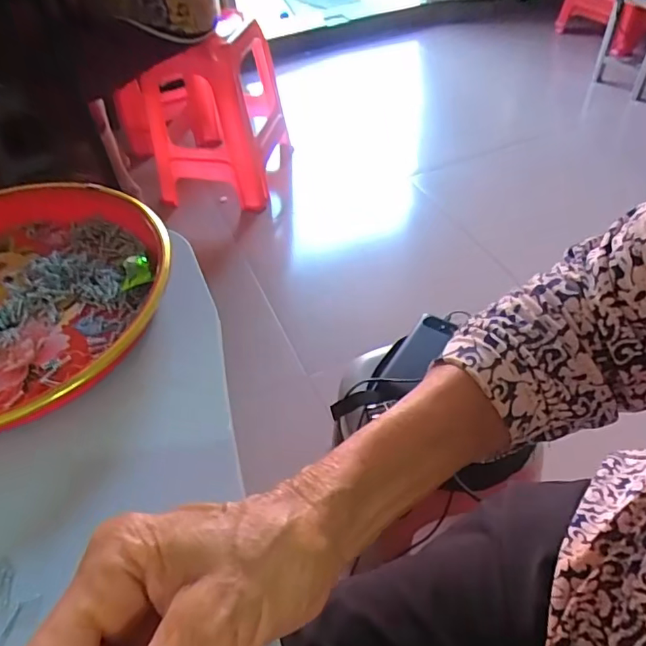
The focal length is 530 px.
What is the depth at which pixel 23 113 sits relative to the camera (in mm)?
1672

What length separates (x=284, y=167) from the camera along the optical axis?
2.174m

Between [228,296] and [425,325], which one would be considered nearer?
[425,325]

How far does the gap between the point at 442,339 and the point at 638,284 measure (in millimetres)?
561

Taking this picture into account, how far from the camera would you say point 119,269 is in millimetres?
374

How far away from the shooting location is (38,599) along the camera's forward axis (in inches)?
9.30

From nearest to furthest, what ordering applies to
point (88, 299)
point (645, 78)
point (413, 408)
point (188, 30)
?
point (413, 408) → point (88, 299) → point (188, 30) → point (645, 78)

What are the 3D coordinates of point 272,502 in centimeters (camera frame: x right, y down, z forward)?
(-1.9, 6.8, 20.1)

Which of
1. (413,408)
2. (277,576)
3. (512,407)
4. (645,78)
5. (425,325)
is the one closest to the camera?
(277,576)

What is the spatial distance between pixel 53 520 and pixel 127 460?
4.4cm

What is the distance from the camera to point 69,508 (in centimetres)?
26.8

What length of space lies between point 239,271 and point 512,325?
145.0 centimetres

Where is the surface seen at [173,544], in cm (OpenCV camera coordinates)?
(-5.1, 7.6, 18.2)

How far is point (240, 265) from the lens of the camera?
1686 mm

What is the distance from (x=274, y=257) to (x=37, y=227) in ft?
4.537

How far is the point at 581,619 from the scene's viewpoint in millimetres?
305

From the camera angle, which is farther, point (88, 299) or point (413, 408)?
point (88, 299)

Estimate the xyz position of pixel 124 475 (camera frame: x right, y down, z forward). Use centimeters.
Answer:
(-10.5, 8.1, 28.1)

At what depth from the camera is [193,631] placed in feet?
0.521

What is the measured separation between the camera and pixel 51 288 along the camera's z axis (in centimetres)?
36.5

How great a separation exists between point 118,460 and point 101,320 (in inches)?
4.09

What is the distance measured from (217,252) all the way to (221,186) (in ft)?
0.807

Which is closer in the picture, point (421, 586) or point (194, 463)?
point (194, 463)
